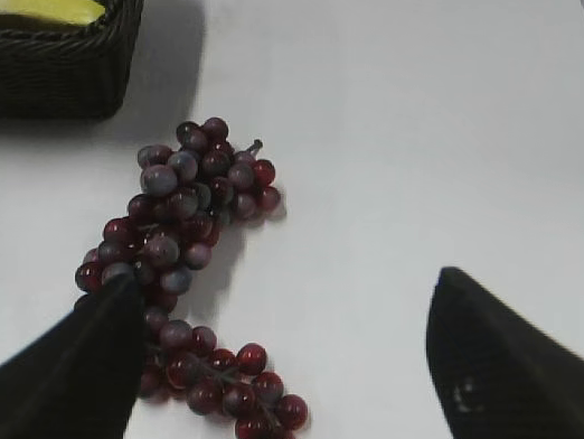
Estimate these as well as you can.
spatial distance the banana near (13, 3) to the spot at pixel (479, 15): 0.39 metres
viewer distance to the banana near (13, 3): 0.41 metres
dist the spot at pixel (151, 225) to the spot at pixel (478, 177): 0.23 metres
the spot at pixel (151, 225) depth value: 0.33 metres
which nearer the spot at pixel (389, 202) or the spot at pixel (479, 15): The spot at pixel (389, 202)
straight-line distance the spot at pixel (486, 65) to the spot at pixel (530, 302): 0.21 metres
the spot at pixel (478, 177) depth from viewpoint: 0.40 metres
